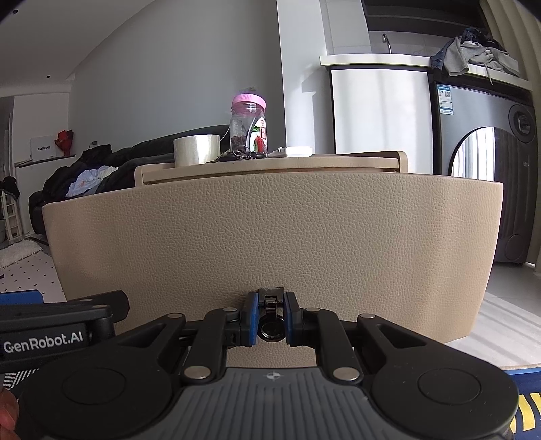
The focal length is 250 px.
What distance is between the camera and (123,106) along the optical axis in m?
2.240

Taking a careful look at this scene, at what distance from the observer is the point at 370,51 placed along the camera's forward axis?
110.6 cm

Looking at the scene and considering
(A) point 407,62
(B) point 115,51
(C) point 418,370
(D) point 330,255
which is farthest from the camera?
(B) point 115,51

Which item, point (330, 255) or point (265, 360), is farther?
point (265, 360)

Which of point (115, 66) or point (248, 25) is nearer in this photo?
point (248, 25)

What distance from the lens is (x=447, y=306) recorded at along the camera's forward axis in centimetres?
15.6

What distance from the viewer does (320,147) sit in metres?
1.194

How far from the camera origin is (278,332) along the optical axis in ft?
0.409

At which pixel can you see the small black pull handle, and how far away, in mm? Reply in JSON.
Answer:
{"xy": [271, 303], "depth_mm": 129}

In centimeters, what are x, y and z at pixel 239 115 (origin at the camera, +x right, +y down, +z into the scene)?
(-5.6, -22.3, 41.1)

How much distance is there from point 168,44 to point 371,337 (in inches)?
110.95

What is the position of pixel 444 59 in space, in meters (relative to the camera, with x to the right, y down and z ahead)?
(0.745, -0.778, 0.671)

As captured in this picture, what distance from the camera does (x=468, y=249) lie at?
0.143 meters

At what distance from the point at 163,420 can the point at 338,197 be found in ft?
0.413

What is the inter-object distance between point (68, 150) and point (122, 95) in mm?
1862

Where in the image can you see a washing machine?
(484, 175)

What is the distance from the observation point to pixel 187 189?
0.433 ft

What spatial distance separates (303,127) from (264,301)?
123.7 centimetres

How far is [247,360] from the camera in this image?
166 millimetres
